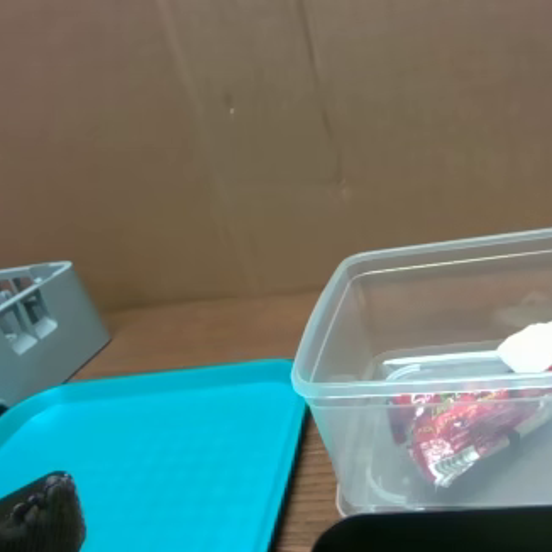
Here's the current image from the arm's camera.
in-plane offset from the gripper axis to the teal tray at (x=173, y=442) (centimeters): left by 13.7, then down by 21.5
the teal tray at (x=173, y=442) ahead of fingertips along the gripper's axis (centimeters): 28.3
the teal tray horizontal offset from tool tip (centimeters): left by 13.7
